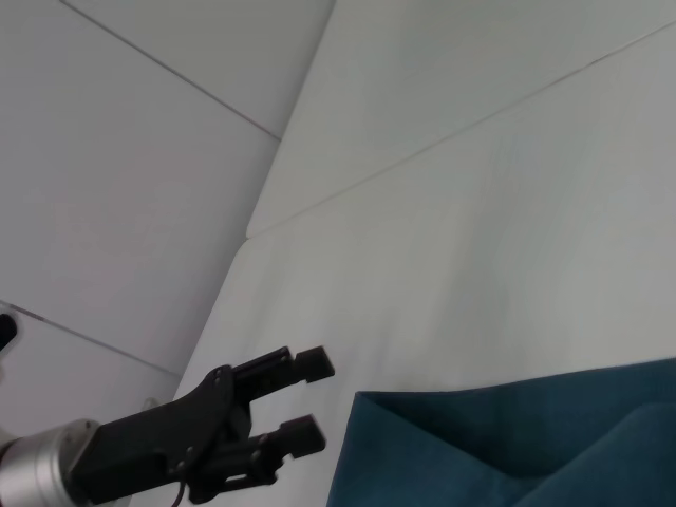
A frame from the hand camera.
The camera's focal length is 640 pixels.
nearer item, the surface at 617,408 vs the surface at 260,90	The surface at 617,408.
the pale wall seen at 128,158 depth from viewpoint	89 centimetres.
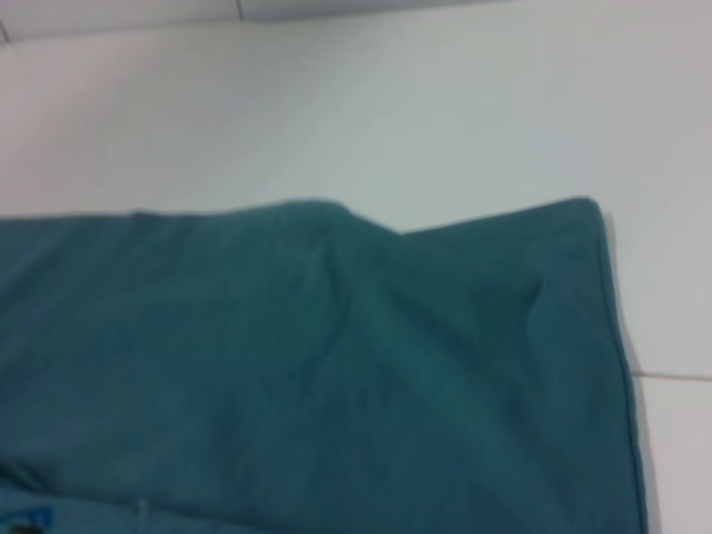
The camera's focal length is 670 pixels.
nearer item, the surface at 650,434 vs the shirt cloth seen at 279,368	The surface at 650,434.
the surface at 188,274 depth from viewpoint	44 centimetres.
